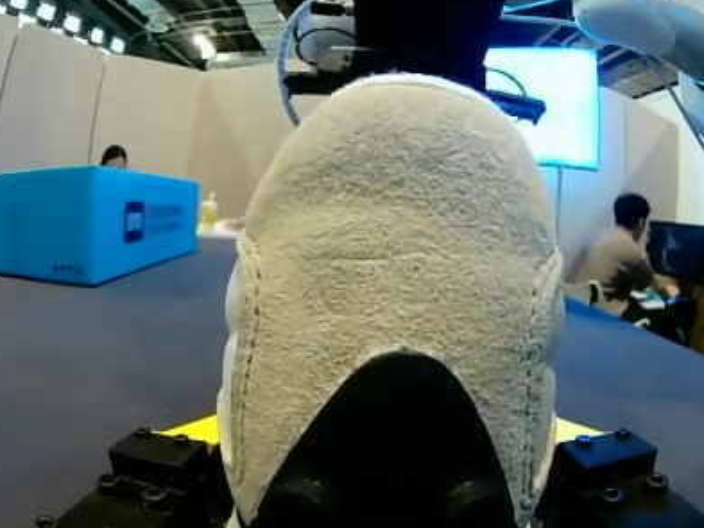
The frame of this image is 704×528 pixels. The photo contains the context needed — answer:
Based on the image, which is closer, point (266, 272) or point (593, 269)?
point (266, 272)

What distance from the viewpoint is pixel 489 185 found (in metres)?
0.079

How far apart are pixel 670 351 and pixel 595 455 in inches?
12.51

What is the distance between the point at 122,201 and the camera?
0.425 m

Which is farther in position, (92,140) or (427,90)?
(92,140)

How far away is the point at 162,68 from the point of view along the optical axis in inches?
88.26

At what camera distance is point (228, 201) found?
2.568 m

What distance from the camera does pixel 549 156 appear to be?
160.6 centimetres

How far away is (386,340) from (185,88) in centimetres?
301.5

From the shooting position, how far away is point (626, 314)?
1541mm

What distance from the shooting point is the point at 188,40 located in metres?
4.497

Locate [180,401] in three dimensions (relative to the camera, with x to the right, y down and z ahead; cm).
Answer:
(-9.1, 7.1, 17.5)

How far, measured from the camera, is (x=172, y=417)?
6.27 inches

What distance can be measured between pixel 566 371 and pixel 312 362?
0.782ft

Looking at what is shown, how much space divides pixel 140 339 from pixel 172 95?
2.760 meters

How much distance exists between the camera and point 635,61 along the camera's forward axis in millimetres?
2689

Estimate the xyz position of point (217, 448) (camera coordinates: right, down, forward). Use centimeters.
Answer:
(-3.7, 4.9, 8.9)

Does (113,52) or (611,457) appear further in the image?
(113,52)

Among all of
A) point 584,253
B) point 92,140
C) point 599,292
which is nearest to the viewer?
point 599,292

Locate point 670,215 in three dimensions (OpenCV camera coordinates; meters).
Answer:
(2.462, -0.392, 2.160)

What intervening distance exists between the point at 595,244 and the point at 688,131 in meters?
1.749

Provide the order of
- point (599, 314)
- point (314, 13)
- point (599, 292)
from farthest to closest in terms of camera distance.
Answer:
point (599, 292)
point (599, 314)
point (314, 13)

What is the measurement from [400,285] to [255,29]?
5505mm
